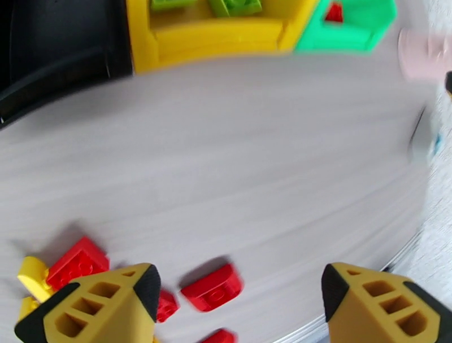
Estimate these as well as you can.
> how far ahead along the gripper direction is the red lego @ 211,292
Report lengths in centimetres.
~6.9 centimeters
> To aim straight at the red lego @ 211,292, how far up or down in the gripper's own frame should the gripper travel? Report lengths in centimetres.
12.0 centimeters down
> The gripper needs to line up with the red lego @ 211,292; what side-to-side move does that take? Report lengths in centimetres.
2.4 centimeters left
